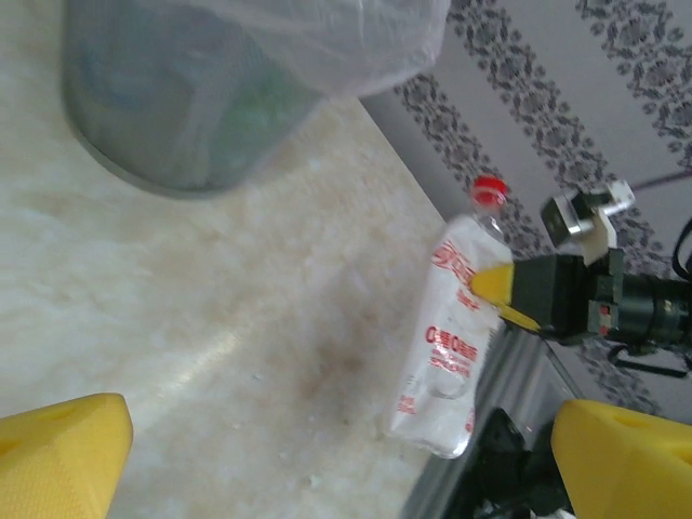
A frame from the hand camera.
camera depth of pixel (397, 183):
68.5 centimetres.
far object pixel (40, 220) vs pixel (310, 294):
Pixel (310, 294).
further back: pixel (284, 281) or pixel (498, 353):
Pixel (498, 353).
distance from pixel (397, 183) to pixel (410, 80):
17.1 centimetres.
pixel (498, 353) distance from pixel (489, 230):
38.5 centimetres.
